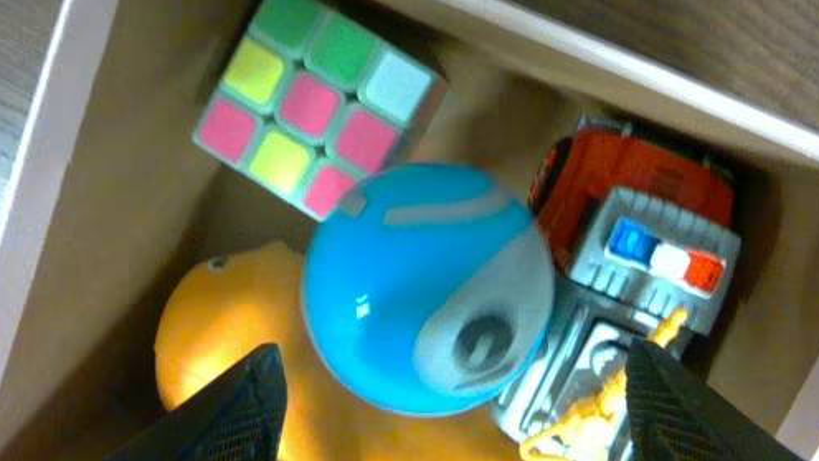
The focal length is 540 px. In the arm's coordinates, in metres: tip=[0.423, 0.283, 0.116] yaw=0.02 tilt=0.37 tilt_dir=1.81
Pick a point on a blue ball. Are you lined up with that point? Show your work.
Blue ball: pixel (430, 261)
Spot straight below the gripper: (449, 328)
Offset right in the image ≈ -0.005 m
Offset up in the image ≈ 0.014 m
Image right, in the arm's axes = (cos(yaw), sin(yaw)) = (cos(0.02), sin(0.02)) = (1.000, 0.020)
Image up, in the arm's axes = (-sin(yaw), cos(yaw)) = (-0.020, 1.000)
Move = offset right × image right + offset up × image up = -0.005 × (1.000, 0.020) + 0.014 × (-0.020, 1.000) = (-0.005, 0.014) m
New position = tip + move = (0.423, 0.283) + (-0.005, 0.014) = (0.418, 0.297) m
Distance to move = √((-0.005)² + 0.014²) = 0.015 m
Lined up (within 0.02 m)? 0.015 < 0.02, so yes
